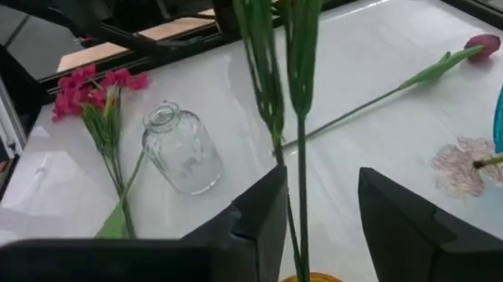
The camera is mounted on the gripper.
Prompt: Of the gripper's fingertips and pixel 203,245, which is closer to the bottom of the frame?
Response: Pixel 203,245.

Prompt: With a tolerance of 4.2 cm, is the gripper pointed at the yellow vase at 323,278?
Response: No.

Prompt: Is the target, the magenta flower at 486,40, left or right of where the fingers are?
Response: right

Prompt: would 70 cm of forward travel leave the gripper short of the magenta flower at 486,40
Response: No.

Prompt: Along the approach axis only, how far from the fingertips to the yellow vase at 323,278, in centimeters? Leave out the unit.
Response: 3.9

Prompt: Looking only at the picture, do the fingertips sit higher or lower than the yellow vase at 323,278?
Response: Higher.

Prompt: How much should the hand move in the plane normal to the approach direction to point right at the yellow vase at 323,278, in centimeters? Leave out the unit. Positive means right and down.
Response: (0.5, 9.3)

